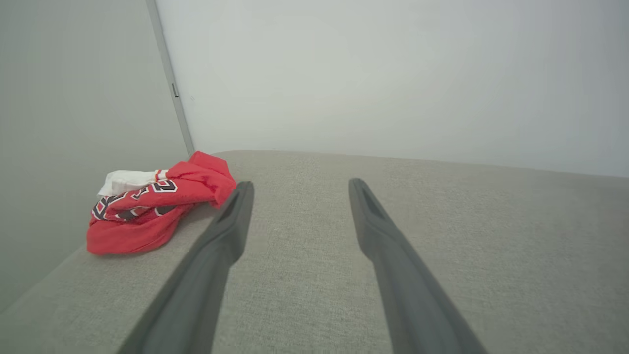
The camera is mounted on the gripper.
Prompt: If I'm looking through this camera, how far away is the point at (121, 80)? Answer in a sentence.
Response: I'd say 51.7 cm.

Prompt: How much depth separates the point at (411, 206) from the point at (408, 149)? Tell me briefly.
Response: Roughly 31.6 cm farther from the camera.

Prompt: distance camera the point at (384, 36)
Tell me briefly.
Response: About 54.0 cm from the camera.

Prompt: Which is more close to camera, the point at (380, 181) or the point at (376, 41)? Answer in a sentence.
Response: The point at (380, 181) is closest.

Prompt: How far are the point at (411, 206) and the point at (380, 181) from each other? Tell me briefly.
Response: Estimated: 7.6 cm.

Prompt: I'd like the distance from the camera to the point at (343, 309). Tell me briefly.
Response: 20.9 cm, roughly.

